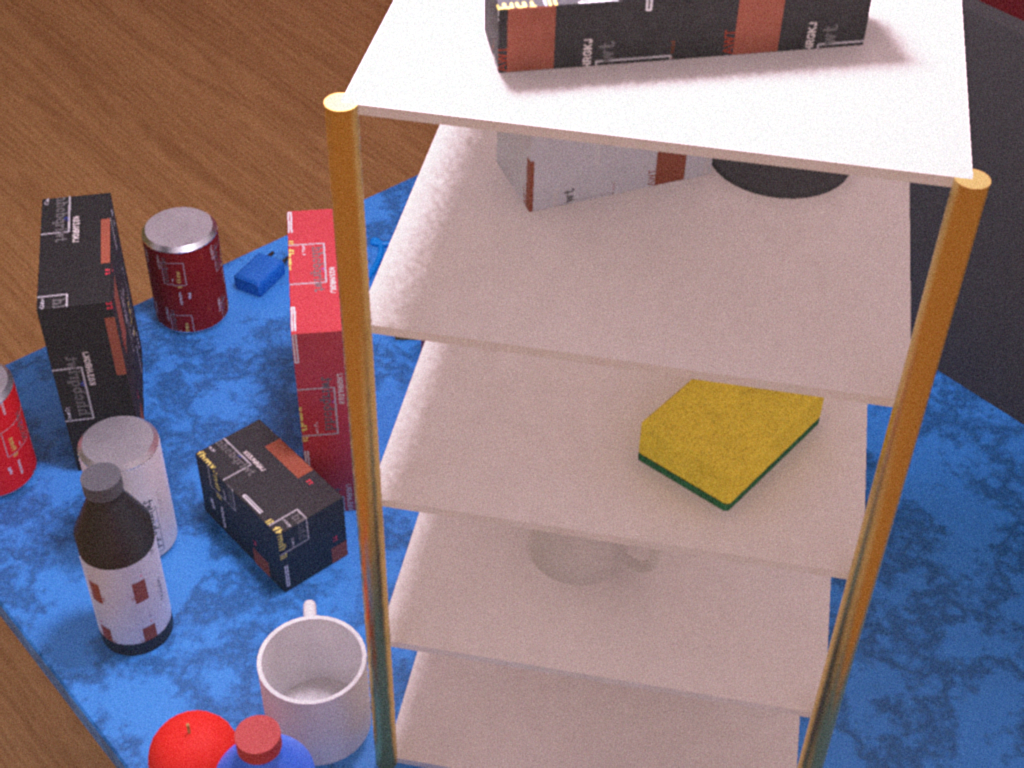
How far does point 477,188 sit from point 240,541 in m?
0.486

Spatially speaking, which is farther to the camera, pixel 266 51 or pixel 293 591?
pixel 266 51

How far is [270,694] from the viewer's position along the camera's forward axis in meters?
1.091

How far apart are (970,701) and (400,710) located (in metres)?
0.458

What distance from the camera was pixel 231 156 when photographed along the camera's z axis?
3088 millimetres

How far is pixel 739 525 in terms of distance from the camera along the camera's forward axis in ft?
3.041

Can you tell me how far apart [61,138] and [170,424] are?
1912 millimetres

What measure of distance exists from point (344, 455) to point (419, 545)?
0.204 m

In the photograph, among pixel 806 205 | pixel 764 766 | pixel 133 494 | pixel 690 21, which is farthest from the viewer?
pixel 133 494

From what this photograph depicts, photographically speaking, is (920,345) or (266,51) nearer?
(920,345)

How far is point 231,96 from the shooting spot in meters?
3.260

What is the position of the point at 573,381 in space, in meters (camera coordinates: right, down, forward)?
(0.043, -0.002, 1.023)

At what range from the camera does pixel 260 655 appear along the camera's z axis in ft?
3.650

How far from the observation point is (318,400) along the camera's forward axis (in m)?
1.234

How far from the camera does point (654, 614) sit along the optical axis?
105.8cm

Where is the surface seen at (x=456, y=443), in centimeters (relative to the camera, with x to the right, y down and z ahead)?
(-3.7, 3.9, 97.6)

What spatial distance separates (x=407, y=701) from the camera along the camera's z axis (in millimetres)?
1173
